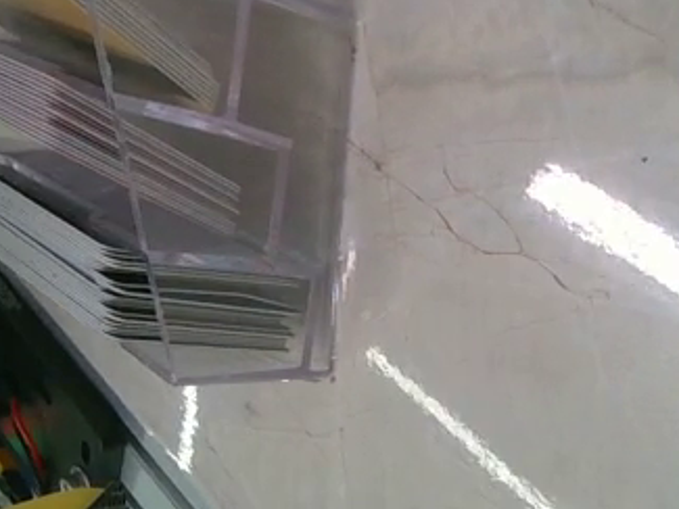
Question: Of pixel [540, 211] and pixel [247, 305], which one is farther from the camera?
Answer: pixel [247, 305]

Question: From this vantage point, how far off is pixel [370, 144], in cm?
Answer: 18.6

Question: What's the distance to pixel [443, 97] from the camera position, in cm?
Answer: 16.7

Question: What is the direct line distance between pixel [247, 305] and pixel [370, 144], in cm?
Answer: 4.7

Question: I need to know: is pixel [17, 167] over 10 centimetres from the camera?
Answer: yes

